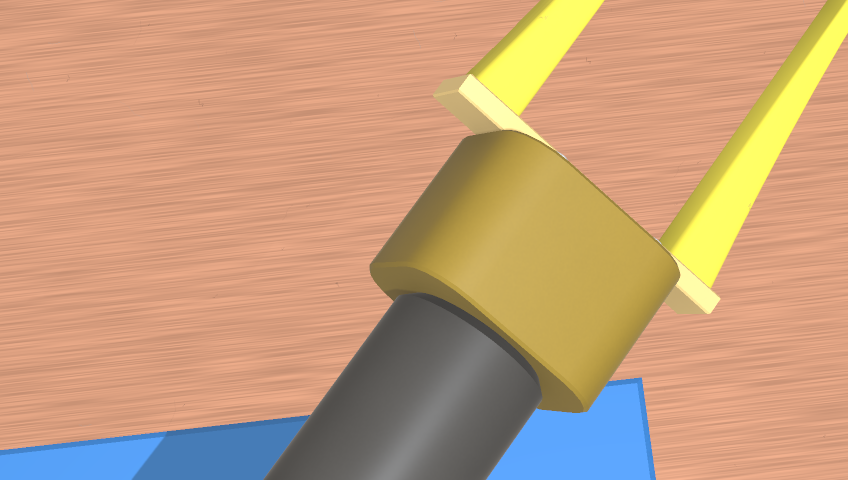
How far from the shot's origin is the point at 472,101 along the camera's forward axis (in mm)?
584

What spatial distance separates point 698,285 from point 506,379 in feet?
0.222

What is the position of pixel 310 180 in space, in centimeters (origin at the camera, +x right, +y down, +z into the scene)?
(-8.1, -4.2, 163.3)

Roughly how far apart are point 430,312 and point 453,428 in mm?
30

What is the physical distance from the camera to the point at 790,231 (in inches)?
63.91

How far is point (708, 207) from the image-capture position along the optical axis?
24.07 inches

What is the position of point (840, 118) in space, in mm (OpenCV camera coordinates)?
(298, -87, 1643)

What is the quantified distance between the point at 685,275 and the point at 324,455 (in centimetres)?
11.2

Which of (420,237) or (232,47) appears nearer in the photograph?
(420,237)

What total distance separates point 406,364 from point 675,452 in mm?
1041

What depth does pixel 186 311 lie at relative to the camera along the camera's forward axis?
1611 mm

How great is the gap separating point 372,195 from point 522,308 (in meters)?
1.064

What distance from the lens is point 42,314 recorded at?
5.284ft

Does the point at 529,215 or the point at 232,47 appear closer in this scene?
the point at 529,215

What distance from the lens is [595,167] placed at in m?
1.635

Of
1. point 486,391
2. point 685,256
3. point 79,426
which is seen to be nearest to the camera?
point 486,391

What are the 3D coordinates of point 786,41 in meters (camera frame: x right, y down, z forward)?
(0.261, -0.143, 1.656)

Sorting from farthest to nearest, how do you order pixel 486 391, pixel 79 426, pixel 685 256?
1. pixel 79 426
2. pixel 685 256
3. pixel 486 391

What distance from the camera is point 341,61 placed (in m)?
1.653

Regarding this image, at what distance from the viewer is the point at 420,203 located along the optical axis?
597mm

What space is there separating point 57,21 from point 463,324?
1139 mm

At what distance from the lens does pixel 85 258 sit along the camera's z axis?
63.77 inches

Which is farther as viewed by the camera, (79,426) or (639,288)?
(79,426)
